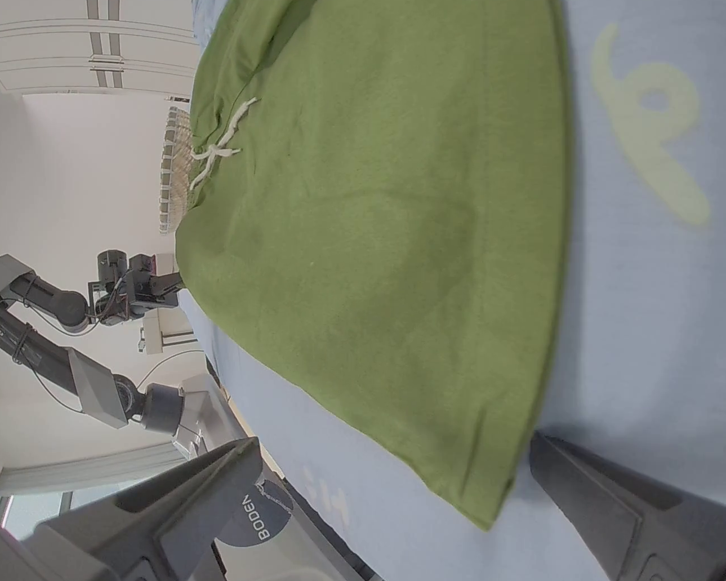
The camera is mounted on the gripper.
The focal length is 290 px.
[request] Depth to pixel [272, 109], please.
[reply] 19.5 cm
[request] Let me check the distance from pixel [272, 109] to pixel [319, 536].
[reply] 33.5 cm
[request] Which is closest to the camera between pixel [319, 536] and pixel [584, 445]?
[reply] pixel [584, 445]
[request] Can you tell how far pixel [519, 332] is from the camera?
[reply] 6.9 cm
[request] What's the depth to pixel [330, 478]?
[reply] 16.7 cm
